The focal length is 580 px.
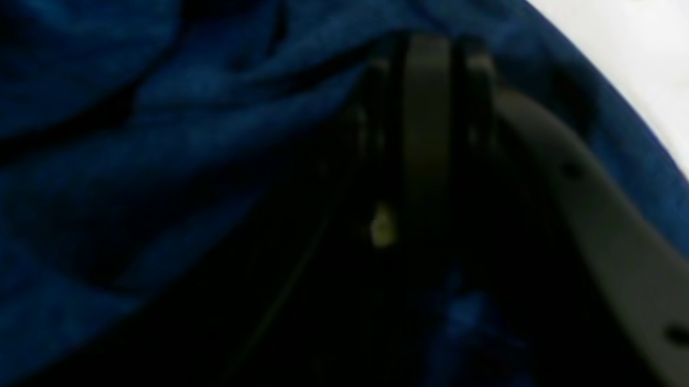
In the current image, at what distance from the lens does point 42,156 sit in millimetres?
114

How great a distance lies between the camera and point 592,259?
2.51 inches

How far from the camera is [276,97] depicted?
10.4cm

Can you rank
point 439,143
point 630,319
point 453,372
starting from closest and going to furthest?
point 630,319 → point 439,143 → point 453,372

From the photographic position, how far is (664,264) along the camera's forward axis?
0.205 feet

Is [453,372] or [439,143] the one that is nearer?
[439,143]

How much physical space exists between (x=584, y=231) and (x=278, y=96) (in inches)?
2.33

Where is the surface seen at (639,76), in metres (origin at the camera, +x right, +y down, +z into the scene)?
(0.055, -0.022, 0.099)

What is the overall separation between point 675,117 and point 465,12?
0.149ft

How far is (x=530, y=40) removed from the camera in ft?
0.321

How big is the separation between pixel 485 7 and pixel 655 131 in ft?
0.134

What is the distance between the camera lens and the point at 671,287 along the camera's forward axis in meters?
0.059

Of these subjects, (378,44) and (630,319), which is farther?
(378,44)

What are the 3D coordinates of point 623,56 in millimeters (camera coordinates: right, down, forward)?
(52, -25, 98)

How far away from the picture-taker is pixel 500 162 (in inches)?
3.29

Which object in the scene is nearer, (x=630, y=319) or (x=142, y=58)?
(x=630, y=319)

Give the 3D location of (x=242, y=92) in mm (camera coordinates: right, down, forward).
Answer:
(-17, -18, 104)

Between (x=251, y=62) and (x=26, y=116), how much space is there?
0.136 feet

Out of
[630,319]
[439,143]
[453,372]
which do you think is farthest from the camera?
[453,372]

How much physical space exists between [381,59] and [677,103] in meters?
0.057

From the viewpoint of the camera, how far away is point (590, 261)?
0.208ft

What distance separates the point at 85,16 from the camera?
105 mm
